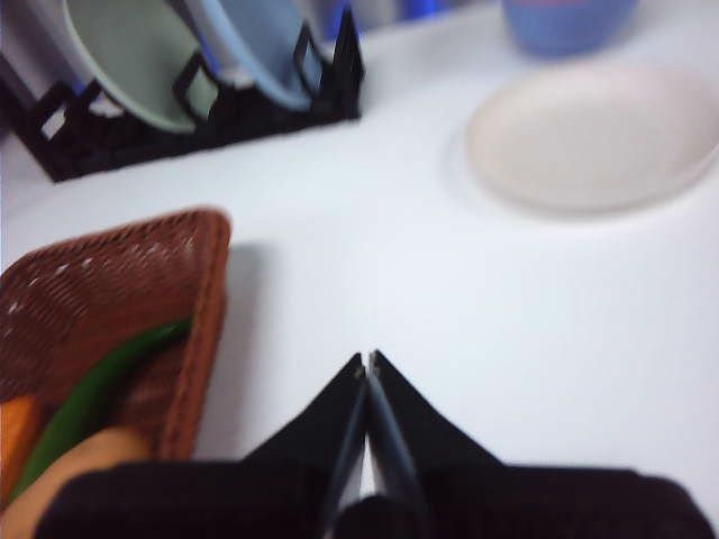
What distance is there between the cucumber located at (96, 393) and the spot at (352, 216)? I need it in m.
It's about 0.244 meters.

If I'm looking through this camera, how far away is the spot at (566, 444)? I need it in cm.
The camera is 27.6 centimeters from the spot at (566, 444).

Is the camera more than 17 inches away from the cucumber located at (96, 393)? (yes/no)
no

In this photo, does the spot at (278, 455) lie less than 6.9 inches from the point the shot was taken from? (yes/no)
yes

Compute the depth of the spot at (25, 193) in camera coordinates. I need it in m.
0.648 meters or so.

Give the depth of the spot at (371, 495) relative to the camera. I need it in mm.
Roughly 75 millimeters from the viewpoint.

